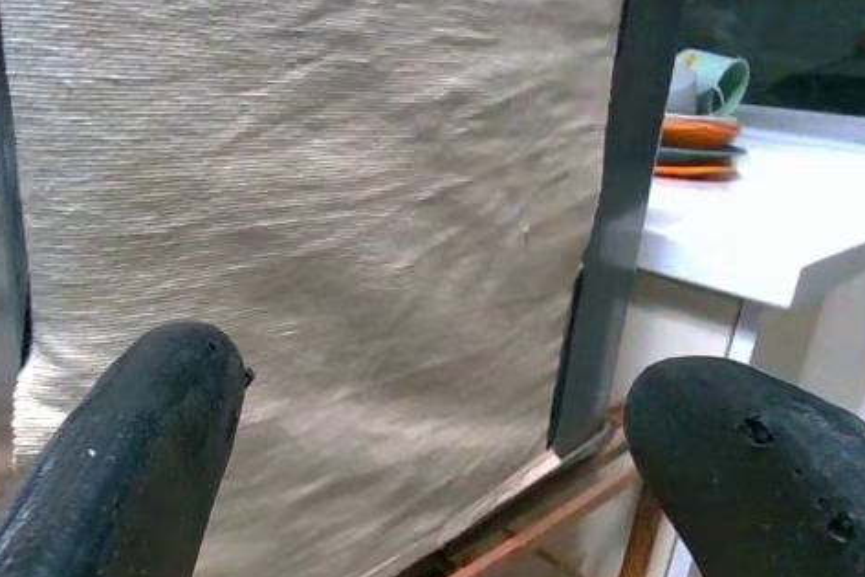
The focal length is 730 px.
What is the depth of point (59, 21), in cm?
21.7
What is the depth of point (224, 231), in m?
0.262
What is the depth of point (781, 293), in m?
0.529
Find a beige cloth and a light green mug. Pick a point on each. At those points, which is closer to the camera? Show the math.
Beige cloth: pixel (308, 101), depth ≈ 27.0 cm
Light green mug: pixel (721, 77), depth ≈ 88.3 cm
Comparison: 27.0 < 88.3
Answer: beige cloth
